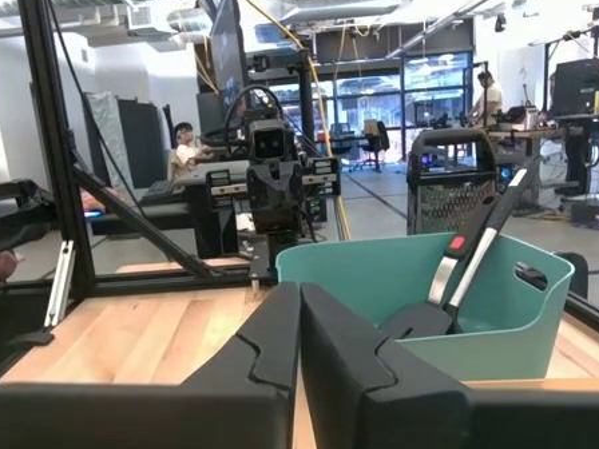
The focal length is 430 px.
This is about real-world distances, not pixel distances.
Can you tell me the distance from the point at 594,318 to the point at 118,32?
5308 millimetres

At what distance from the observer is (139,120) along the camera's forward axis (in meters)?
4.725

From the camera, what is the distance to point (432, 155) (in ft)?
2.080

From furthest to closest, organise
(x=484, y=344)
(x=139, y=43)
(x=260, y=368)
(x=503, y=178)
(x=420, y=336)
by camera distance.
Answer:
1. (x=139, y=43)
2. (x=503, y=178)
3. (x=420, y=336)
4. (x=484, y=344)
5. (x=260, y=368)

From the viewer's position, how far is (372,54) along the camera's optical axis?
5.238 metres

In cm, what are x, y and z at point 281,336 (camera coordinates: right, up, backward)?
(-0.3, -1.9, -7.4)

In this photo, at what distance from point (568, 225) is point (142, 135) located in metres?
4.292

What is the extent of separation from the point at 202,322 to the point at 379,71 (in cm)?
511.3

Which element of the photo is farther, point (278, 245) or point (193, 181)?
point (193, 181)

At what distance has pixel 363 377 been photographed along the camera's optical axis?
6.1 centimetres

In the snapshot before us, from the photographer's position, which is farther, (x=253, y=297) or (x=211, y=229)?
(x=211, y=229)

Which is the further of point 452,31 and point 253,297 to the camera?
point 452,31

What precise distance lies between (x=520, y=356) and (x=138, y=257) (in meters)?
0.838

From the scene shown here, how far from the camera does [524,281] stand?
486 millimetres

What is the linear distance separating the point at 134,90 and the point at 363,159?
2.802 meters

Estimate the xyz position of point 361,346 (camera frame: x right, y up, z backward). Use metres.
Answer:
(0.010, -0.020, -0.071)

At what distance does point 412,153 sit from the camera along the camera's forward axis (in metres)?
0.641

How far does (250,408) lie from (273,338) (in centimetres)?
3.8

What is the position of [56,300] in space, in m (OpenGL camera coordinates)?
(-0.389, -0.121, -0.660)

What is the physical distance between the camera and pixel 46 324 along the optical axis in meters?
0.635

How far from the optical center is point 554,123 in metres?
4.203

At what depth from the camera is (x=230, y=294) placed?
0.727 meters

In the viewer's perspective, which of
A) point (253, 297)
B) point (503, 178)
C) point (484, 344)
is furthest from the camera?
point (253, 297)
